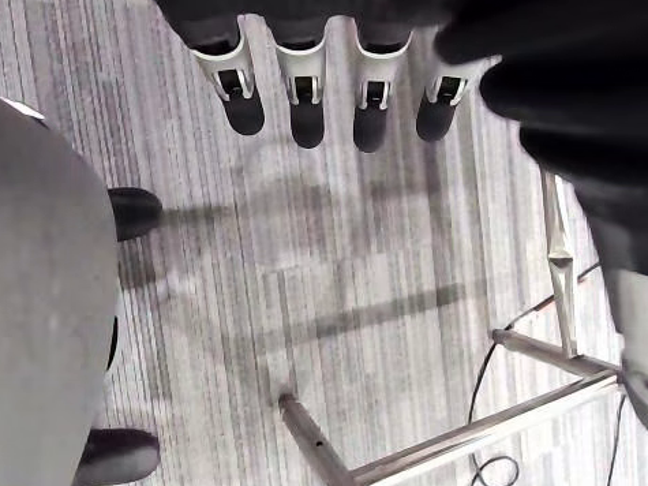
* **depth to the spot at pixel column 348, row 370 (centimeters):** 66.1
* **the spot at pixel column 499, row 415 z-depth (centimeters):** 50.9
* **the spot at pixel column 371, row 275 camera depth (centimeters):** 67.0
